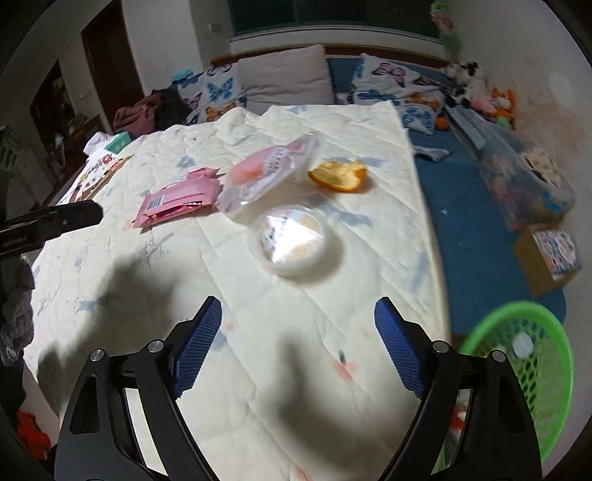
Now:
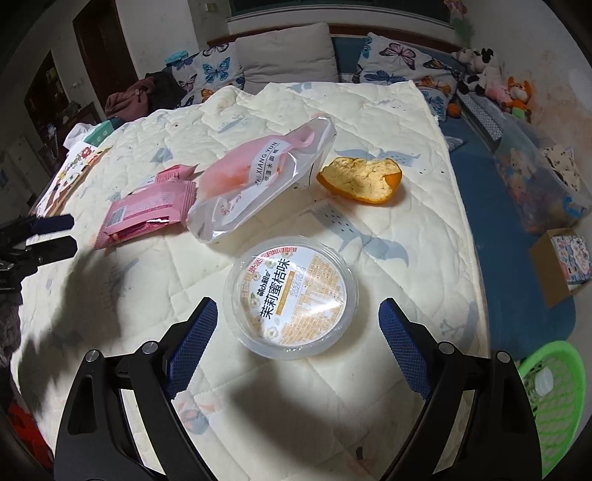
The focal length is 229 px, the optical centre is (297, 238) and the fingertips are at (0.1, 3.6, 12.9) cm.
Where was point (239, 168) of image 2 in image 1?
[256, 165]
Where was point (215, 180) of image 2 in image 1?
[239, 173]
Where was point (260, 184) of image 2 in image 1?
[271, 175]
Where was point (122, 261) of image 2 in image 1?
[158, 236]
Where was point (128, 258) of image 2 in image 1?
[164, 233]
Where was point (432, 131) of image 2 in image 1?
[400, 140]
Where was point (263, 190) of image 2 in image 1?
[273, 177]
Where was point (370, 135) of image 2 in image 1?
[351, 146]
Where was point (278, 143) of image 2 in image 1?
[282, 150]
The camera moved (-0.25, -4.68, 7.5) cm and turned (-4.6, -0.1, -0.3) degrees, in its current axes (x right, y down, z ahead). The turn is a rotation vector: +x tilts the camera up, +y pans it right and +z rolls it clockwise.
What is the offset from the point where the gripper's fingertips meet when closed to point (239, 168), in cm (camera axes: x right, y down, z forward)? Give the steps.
In image 1: (256, 165)
Lens distortion: small
Without the rotation = (256, 165) rotated by (4.6, 0.1, 0.3) degrees = (256, 144)
Disparity in y = 144 - 168 = -24 px
Pixels from centre = 144 - 238 = -94 px
Depth = (focal length * move down - pixels from centre * move ahead) / disparity = (229 * (-4.68) - (-94) * 7.5) / (-24) = (-1071.72 - (-705)) / (-24) = -366.72 / (-24) = 15.3 cm
Right of the camera ≈ -4.1 cm
Down from the camera ≈ -5.0 cm
From the fingertips = (right, down, depth) - fingertips = (-4.1, -5.0, 15.3) - (0.1, 3.6, 12.9) = (-4.2, -8.6, 2.4) cm
Would the fingertips close on that exact spot? no
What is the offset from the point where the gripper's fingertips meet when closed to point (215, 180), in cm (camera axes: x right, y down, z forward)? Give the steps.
In image 1: (239, 173)
Lens distortion: small
Without the rotation = (239, 173) rotated by (4.6, 0.1, 0.3) degrees = (238, 152)
Disparity in y = 152 - 180 = -28 px
Pixels from centre = 152 - 238 = -86 px
Depth = (focal length * move down - pixels from centre * move ahead) / disparity = (229 * (-4.68) - (-86) * 7.5) / (-28) = (-1071.72 - (-645)) / (-28) = -426.72 / (-28) = 15.2 cm
Right of the camera ≈ -5.9 cm
Down from the camera ≈ -4.2 cm
From the fingertips = (right, down, depth) - fingertips = (-5.9, -4.2, 15.2) - (0.1, 3.6, 12.9) = (-6.0, -7.8, 2.3) cm
Would the fingertips close on that exact spot? no
